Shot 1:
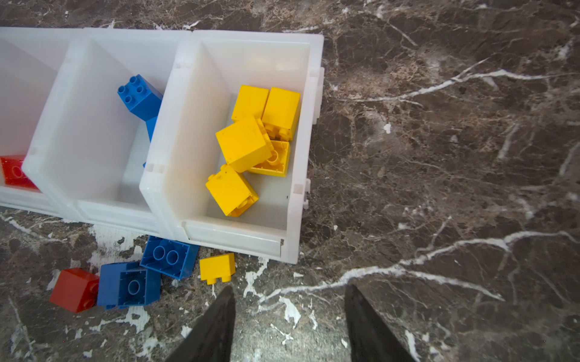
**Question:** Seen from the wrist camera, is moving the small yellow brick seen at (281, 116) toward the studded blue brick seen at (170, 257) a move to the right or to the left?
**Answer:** Left.

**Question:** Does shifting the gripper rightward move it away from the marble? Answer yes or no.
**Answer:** No.

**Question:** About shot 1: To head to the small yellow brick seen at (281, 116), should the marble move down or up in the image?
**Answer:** Up.

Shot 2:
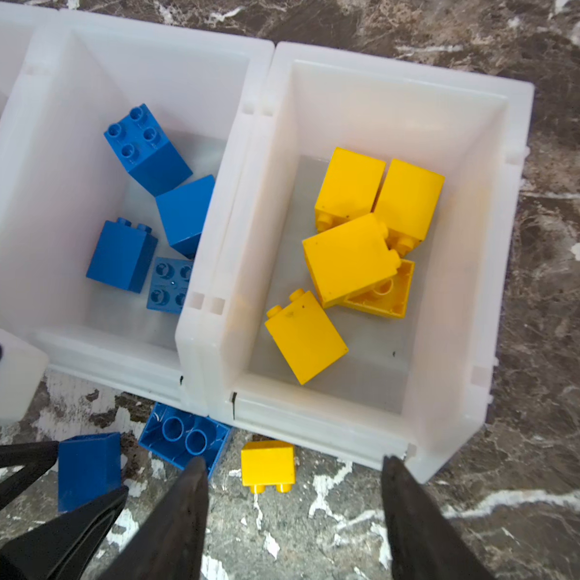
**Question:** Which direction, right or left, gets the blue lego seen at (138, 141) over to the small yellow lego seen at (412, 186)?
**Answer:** Right.

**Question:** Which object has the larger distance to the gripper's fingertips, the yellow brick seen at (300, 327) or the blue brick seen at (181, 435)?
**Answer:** The blue brick.

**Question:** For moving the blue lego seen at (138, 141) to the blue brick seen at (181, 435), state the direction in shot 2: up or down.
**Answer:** Down.

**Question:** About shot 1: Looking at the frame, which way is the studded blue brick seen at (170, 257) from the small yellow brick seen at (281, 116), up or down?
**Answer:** Down.

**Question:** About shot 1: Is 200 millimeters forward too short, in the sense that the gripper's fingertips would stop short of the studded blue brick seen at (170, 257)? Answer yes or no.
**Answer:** No.

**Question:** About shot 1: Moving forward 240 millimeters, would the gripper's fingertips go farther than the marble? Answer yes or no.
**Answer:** Yes.

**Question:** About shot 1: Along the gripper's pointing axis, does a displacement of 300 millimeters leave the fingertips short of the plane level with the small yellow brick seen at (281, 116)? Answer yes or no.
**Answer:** No.

